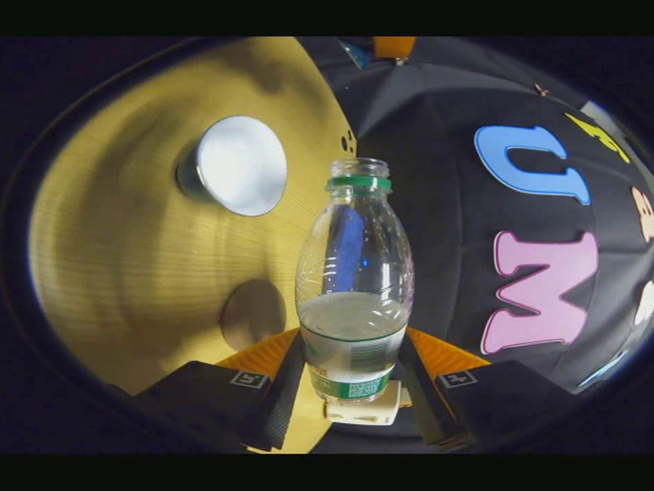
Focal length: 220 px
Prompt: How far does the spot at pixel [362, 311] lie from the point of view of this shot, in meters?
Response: 0.097 m

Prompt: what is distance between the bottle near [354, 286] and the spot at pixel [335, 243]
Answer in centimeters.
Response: 2.4 cm

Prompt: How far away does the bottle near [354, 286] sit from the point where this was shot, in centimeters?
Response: 9.7 cm

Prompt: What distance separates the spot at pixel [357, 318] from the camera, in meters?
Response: 0.097 m

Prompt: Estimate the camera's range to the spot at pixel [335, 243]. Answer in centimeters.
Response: 10.1 cm

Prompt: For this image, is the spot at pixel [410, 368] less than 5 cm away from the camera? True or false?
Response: false

